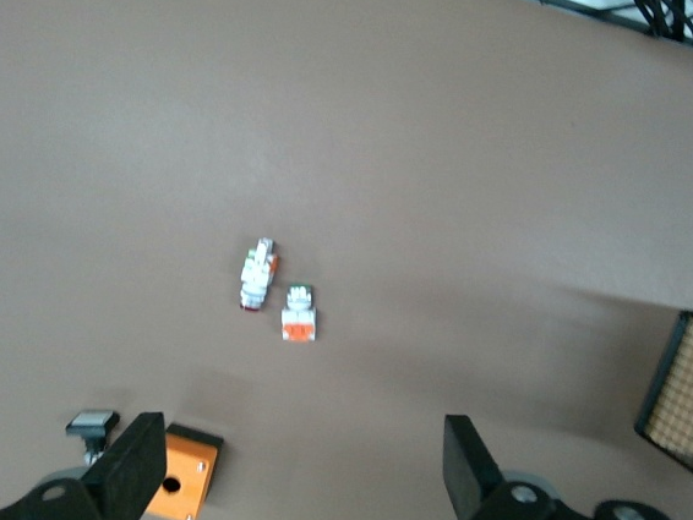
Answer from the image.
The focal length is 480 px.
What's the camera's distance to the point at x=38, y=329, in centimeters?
Around 57.3 centimeters.
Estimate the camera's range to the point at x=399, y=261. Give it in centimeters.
Around 56.2 centimeters.
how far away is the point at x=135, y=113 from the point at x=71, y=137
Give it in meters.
Around 0.083 meters.
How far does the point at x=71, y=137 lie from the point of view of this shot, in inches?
Around 21.9 inches.
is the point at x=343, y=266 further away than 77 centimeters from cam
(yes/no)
No.
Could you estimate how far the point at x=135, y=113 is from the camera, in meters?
Around 0.553 meters.
